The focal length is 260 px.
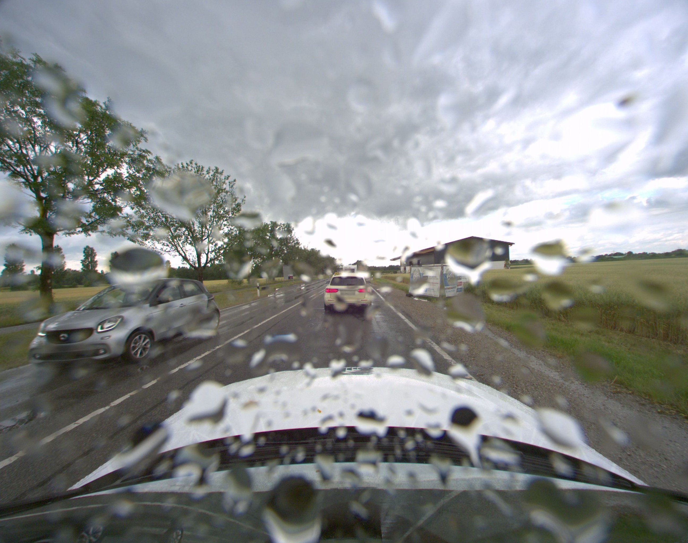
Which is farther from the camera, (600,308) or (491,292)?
(491,292)

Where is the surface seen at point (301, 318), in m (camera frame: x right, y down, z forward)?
(-1.55, 1.58, 8.43)

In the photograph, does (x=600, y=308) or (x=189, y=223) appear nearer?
(x=600, y=308)

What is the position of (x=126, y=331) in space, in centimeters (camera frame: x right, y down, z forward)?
(-437, 119, 506)

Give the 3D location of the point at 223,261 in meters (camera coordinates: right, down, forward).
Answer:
(-19.65, -1.25, 40.31)

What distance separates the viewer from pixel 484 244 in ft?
247

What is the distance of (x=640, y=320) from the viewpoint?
20.1 feet

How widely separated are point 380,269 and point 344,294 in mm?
65642

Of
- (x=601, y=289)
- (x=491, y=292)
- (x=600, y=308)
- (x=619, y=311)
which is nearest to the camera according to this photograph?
(x=619, y=311)

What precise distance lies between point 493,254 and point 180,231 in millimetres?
77306

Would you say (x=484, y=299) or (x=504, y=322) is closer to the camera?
(x=504, y=322)

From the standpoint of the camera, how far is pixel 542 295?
8982 millimetres

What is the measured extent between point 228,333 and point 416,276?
479 inches

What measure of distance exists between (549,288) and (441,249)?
6953cm

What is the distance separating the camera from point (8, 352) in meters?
6.30

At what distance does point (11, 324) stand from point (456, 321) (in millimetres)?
18399

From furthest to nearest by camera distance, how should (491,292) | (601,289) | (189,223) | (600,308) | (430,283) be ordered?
1. (189,223)
2. (430,283)
3. (491,292)
4. (601,289)
5. (600,308)

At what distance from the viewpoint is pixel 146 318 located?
16.8ft

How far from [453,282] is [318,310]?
868cm

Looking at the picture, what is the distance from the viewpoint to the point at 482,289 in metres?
13.2

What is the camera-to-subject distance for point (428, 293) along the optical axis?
48.6 ft

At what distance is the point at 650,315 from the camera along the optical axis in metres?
6.14

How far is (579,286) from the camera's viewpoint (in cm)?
901
